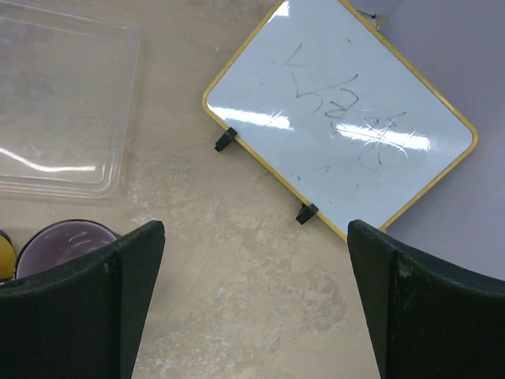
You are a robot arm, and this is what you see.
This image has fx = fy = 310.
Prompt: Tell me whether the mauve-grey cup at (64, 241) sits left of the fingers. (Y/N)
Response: Y

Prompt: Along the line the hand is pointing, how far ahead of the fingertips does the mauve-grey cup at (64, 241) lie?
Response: 0.074 metres more.

